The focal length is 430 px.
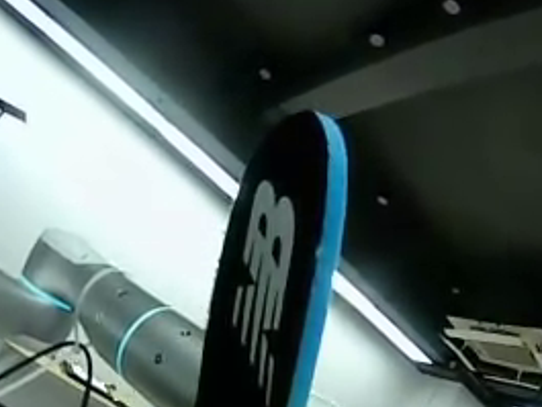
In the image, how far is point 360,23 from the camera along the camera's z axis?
96.08 inches

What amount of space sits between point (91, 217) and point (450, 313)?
3.47 m

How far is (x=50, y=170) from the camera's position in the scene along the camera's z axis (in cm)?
281.3

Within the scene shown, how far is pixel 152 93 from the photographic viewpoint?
2.88m

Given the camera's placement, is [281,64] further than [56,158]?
Yes

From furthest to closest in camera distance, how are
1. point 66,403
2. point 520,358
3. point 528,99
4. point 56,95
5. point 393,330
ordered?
point 393,330 > point 520,358 > point 56,95 > point 66,403 > point 528,99

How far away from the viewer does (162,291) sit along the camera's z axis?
3.14 meters

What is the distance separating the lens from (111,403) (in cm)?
241.9

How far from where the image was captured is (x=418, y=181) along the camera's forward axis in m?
3.29

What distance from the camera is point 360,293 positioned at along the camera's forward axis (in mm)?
3691

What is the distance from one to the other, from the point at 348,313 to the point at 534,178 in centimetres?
224.6

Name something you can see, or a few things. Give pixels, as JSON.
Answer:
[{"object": "insole", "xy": [271, 279]}]

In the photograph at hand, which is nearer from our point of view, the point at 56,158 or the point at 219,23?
the point at 56,158

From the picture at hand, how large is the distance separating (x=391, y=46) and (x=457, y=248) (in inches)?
85.50

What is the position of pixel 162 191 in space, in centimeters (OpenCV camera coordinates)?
(-82.6, -10.6, 323.6)

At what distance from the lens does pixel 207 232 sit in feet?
11.09

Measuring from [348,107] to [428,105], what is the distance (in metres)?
0.53

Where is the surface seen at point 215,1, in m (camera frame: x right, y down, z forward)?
(-0.398, -1.495, 2.900)
